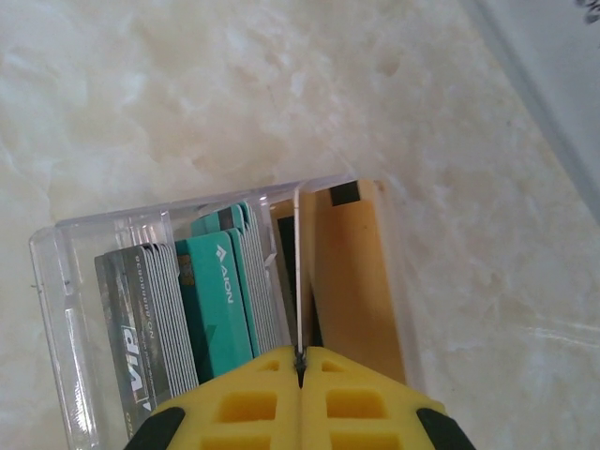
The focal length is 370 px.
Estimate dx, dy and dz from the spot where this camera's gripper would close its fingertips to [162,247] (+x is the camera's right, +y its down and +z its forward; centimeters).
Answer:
(-4.6, -2.9, 2.8)

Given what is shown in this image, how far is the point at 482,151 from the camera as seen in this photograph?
0.250 metres

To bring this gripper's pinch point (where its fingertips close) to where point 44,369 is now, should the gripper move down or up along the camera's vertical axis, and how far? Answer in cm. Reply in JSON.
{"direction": "down", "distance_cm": 2.2}

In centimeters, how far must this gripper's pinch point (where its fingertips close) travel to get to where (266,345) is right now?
3.1

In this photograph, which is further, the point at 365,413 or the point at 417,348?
the point at 417,348

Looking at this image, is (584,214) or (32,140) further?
(584,214)

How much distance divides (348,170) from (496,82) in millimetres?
143

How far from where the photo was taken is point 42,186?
0.153 m

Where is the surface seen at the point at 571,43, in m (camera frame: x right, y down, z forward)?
(0.193, -0.132, 0.259)

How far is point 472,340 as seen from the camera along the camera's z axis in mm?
235

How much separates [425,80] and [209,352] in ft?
0.685

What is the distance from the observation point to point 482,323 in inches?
9.43

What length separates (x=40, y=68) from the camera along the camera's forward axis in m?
0.155

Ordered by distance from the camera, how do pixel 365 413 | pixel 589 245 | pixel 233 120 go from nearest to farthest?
pixel 365 413
pixel 233 120
pixel 589 245

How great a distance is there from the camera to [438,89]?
239 mm

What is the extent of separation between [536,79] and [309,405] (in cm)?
31.5

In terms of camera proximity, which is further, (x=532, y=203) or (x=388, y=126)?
(x=532, y=203)

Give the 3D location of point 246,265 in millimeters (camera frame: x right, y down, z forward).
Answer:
(-18, 12, 123)

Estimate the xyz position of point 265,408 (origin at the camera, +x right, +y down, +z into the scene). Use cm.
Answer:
(-0.7, 3.5, 7.2)

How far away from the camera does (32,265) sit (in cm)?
14.9

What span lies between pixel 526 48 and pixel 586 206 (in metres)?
0.132

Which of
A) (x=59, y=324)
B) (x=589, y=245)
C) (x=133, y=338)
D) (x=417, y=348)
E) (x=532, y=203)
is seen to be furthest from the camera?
(x=589, y=245)

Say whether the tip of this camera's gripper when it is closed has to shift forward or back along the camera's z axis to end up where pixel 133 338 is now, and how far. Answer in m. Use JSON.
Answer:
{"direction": "forward", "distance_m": 0.035}

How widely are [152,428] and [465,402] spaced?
227mm

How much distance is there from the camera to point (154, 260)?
11.9 centimetres

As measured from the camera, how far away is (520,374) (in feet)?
0.819

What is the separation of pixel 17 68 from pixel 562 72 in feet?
1.123
